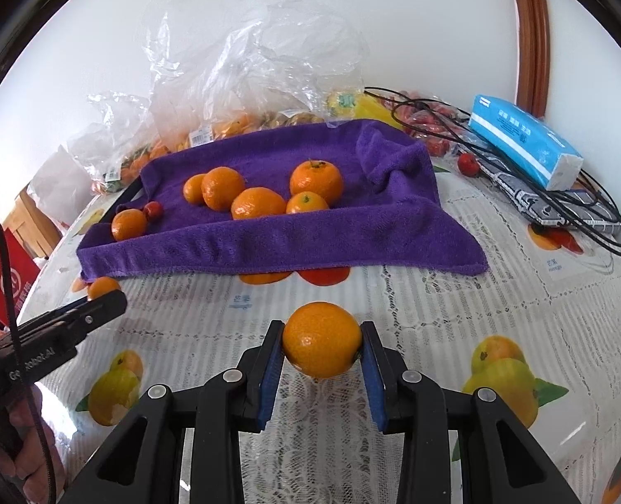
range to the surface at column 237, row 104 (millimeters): 340
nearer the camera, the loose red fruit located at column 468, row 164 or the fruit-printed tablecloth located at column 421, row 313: fruit-printed tablecloth
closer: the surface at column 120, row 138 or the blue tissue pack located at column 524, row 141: blue tissue pack located at column 524, row 141
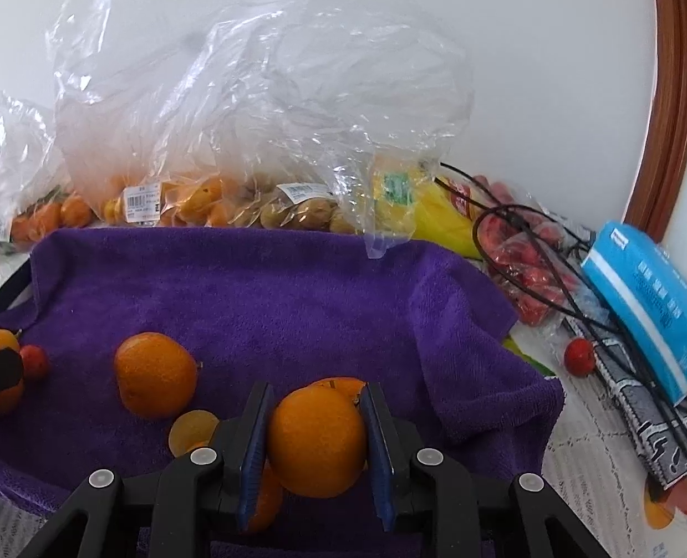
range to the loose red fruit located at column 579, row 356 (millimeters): 194
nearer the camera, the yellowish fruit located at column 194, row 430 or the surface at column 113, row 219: yellowish fruit located at column 194, row 430
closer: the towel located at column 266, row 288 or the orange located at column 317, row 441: orange
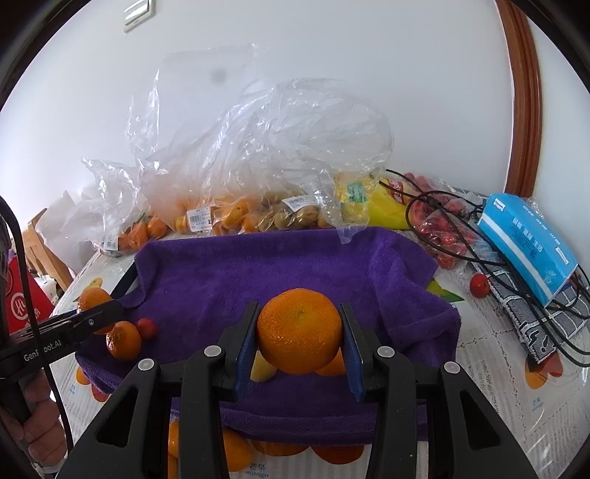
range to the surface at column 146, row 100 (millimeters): 168
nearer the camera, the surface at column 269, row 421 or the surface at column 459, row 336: surface at column 269, row 421
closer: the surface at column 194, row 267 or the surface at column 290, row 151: surface at column 290, row 151
